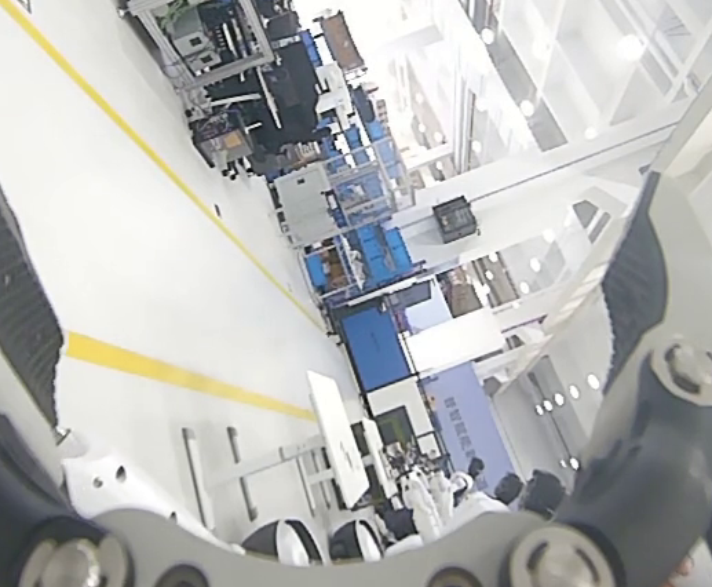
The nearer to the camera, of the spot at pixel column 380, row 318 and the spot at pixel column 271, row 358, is the spot at pixel column 271, row 358.
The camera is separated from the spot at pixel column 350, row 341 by 902 centimeters.
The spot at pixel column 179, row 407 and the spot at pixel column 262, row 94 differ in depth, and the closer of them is the spot at pixel column 179, row 407.
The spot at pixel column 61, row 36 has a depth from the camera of 307 centimeters.
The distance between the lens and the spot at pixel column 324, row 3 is 849 centimeters.
